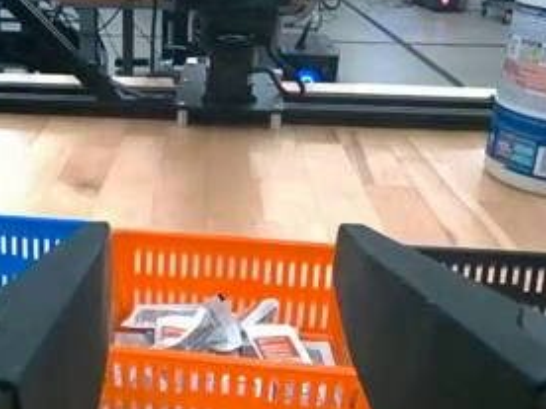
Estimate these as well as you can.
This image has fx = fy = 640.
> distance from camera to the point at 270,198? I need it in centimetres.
58.6 centimetres
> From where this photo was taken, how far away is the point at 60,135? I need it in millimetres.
693 millimetres
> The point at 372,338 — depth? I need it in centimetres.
9.6 centimetres
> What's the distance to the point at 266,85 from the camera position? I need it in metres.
0.779 metres
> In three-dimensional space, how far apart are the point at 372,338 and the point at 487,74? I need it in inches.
116.3 inches
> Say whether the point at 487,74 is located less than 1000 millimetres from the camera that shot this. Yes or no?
no
